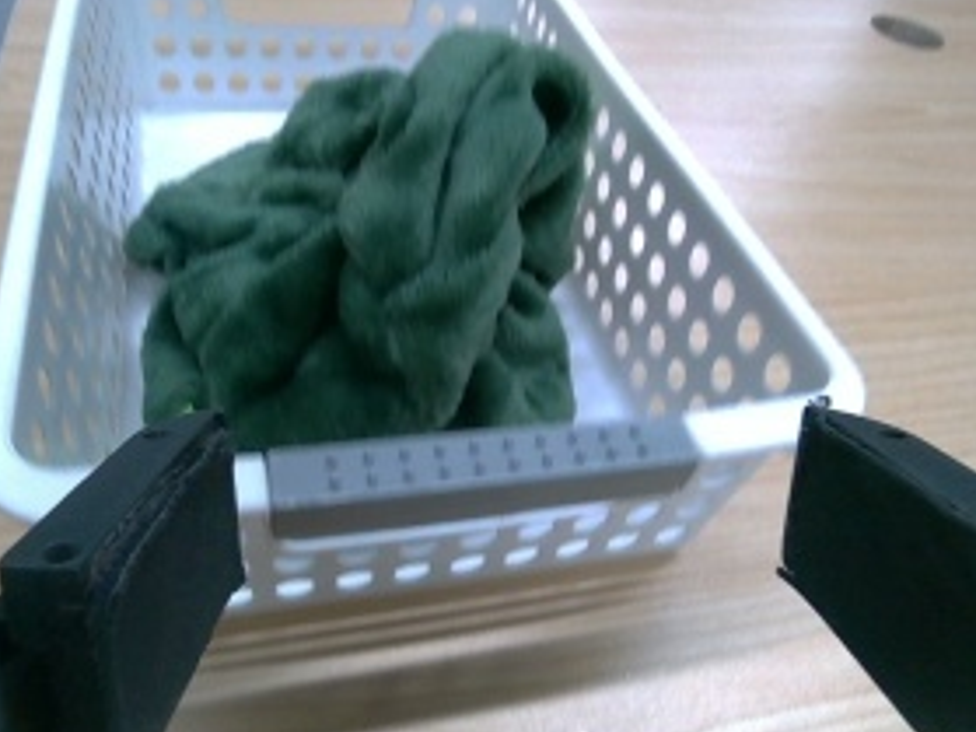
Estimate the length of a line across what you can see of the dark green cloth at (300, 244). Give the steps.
Actual span: about 13.8 cm
Opposite edges: (135, 259), (570, 221)
Apparent span = sqrt((570 - 135)^2 + (259 - 221)^2) = 437 px
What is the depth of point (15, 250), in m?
0.154
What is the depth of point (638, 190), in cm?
23.1
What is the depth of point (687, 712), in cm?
18.8
